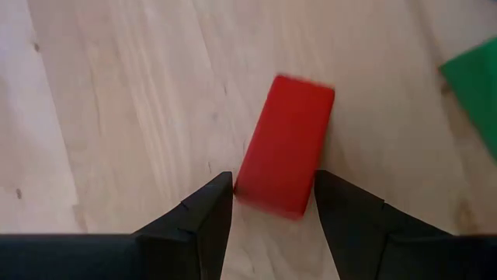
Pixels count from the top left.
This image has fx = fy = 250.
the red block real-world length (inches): 2.3
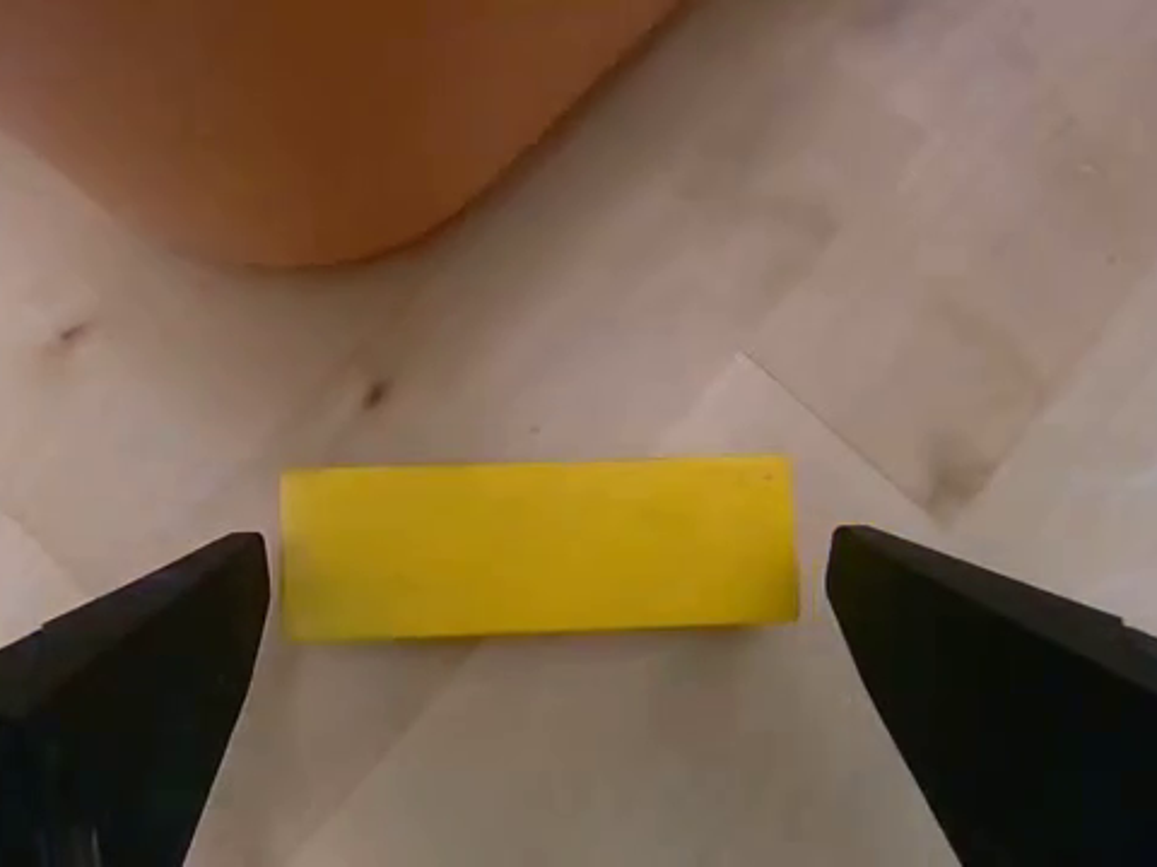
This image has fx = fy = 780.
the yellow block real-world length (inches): 2.9
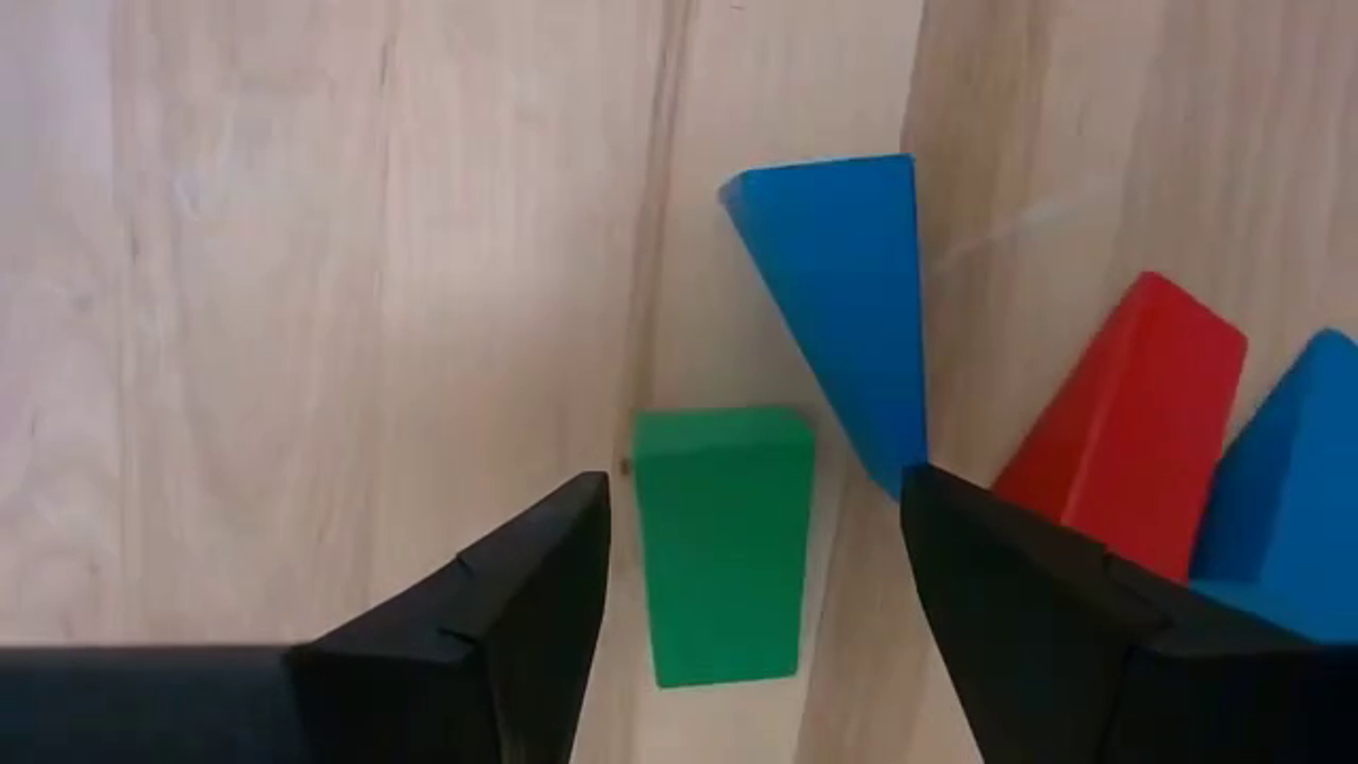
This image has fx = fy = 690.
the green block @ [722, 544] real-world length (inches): 2.2
